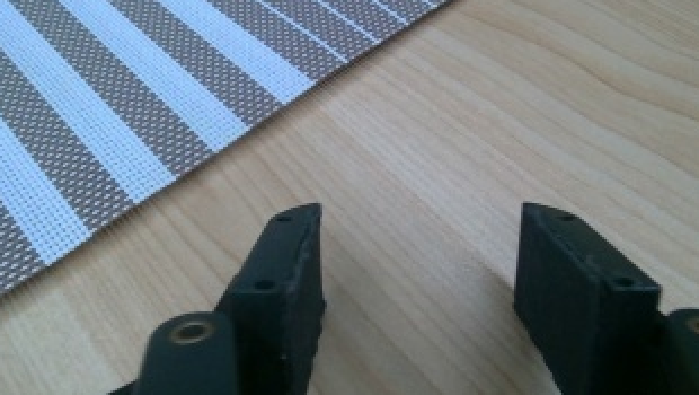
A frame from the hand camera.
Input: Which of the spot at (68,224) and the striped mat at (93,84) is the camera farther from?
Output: The striped mat at (93,84) is deeper.
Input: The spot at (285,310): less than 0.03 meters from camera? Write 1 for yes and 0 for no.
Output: 0
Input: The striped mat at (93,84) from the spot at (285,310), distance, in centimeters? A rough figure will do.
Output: Around 12 centimeters.
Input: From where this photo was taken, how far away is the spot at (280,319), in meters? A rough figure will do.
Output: Estimated at 0.07 meters.
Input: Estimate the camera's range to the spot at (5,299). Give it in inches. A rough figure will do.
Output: It's roughly 5 inches from the lens.
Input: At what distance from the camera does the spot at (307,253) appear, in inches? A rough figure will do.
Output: 3 inches, roughly.
